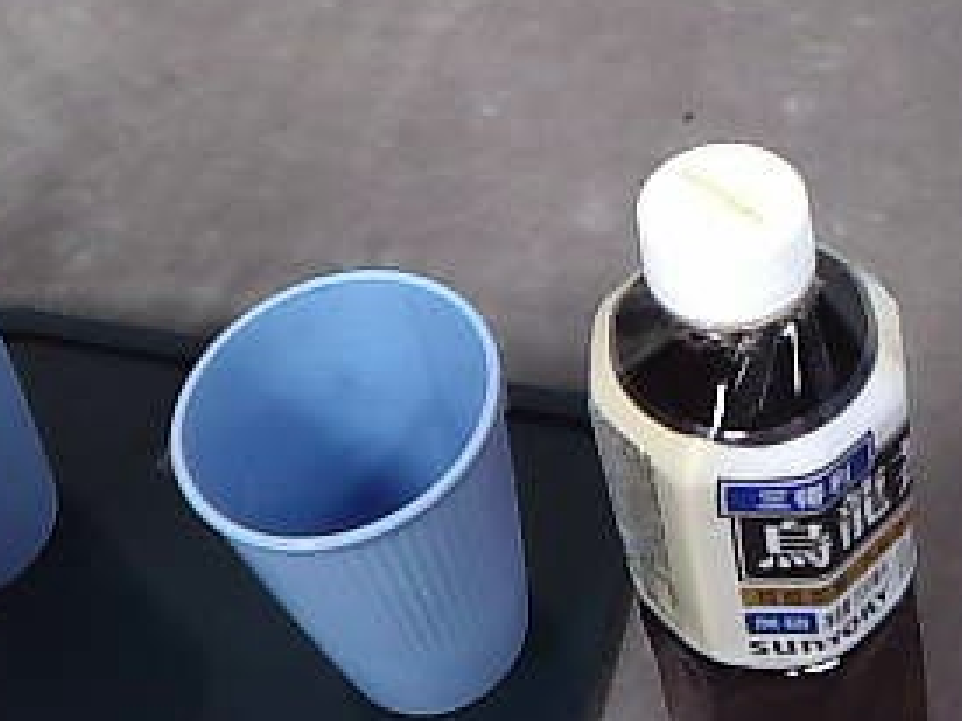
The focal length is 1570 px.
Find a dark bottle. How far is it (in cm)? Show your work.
Pixel: (746, 365)
Edge pixels: (618, 511), (907, 490)
Apparent size = sqrt((907 - 618)^2 + (511 - 490)^2) = 290 px
Actual size: about 5.6 cm
Distance = focal length * actual size / apparent size = 1570 * 5.6 / 290 = 30.3 cm
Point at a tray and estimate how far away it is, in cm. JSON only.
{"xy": [124, 698], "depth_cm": 45.4}
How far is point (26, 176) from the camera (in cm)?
63.0
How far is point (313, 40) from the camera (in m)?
0.657
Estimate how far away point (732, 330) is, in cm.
28.3
